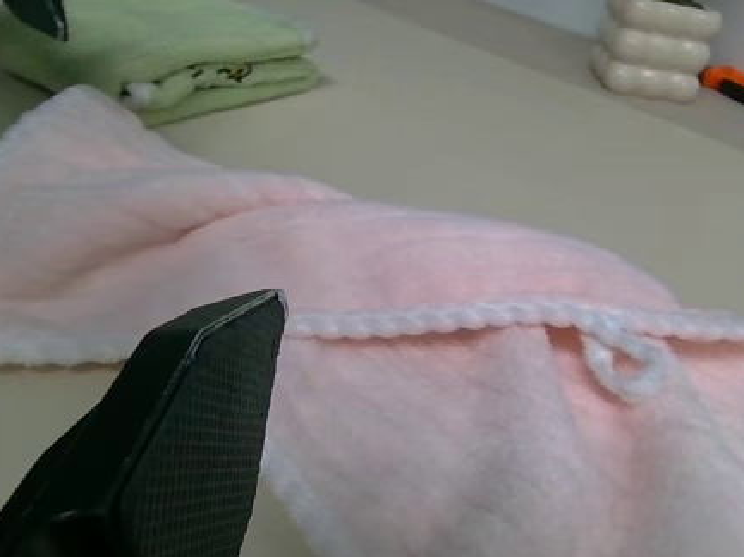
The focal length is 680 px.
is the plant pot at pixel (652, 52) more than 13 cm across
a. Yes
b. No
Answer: b
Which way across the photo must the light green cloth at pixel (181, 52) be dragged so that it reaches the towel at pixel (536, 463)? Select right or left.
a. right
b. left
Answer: a
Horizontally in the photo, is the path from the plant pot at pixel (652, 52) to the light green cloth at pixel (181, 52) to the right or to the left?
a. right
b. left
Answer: b
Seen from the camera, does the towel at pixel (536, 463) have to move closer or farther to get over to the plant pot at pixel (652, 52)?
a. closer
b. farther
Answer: b
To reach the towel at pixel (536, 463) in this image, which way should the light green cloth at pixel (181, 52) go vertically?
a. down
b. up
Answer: a
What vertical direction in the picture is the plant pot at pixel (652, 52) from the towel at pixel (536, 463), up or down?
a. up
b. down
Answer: a
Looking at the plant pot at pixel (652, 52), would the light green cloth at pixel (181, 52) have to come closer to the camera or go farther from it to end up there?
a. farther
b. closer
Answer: a
